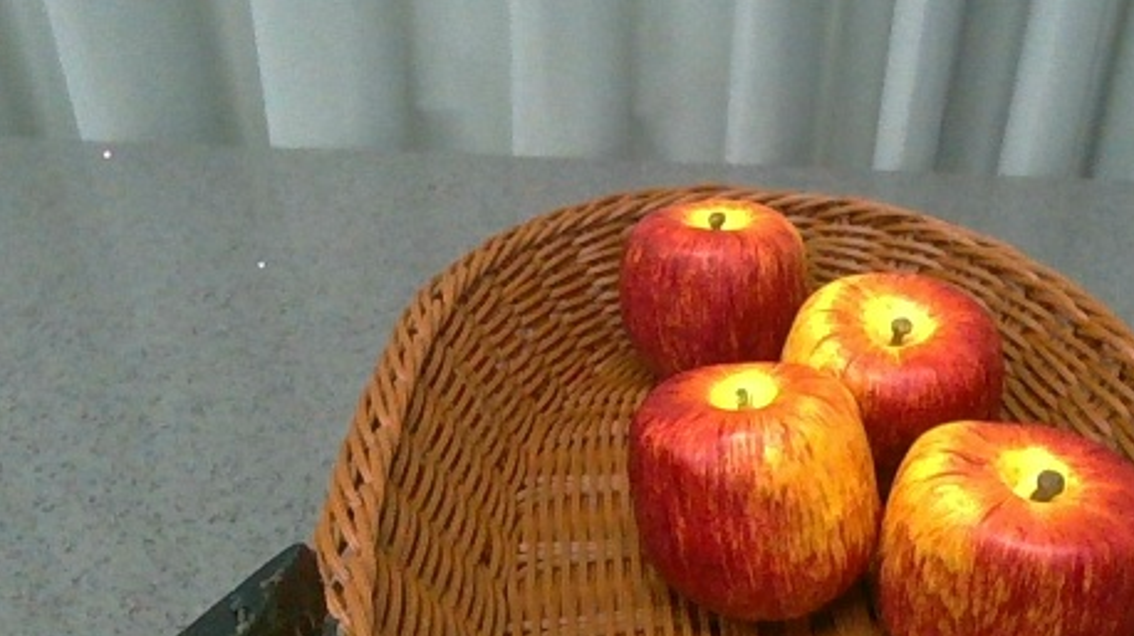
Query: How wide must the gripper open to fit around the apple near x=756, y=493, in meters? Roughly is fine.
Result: 0.07
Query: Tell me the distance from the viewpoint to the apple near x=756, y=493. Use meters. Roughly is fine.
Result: 0.25
